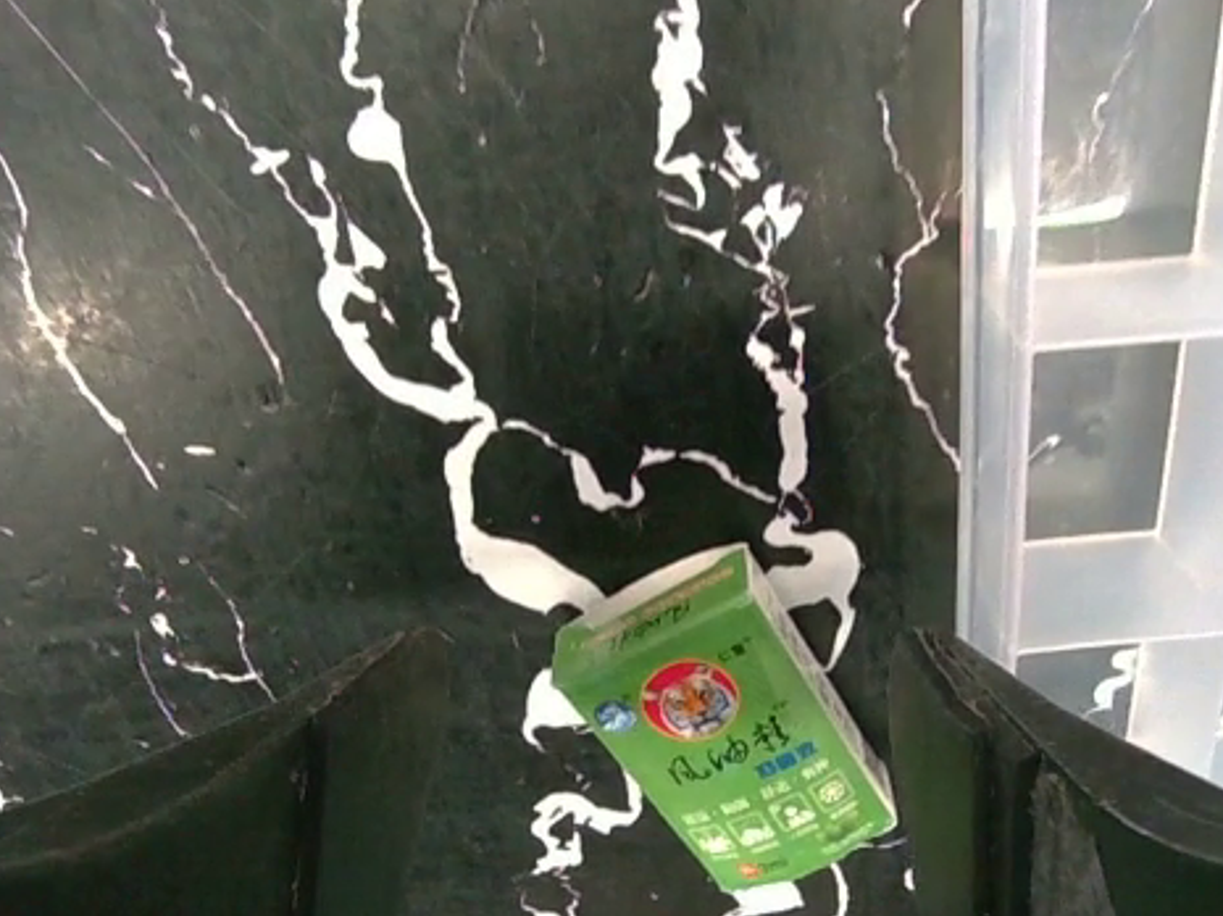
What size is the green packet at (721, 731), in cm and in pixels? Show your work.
True size: about 5.9 cm
Edges: (632, 585), (808, 872)
Apparent size = sqrt((808 - 632)^2 + (872 - 585)^2) = 337 px
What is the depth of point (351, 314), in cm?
14.7
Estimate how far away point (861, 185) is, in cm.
13.9
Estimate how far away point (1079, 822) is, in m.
0.078
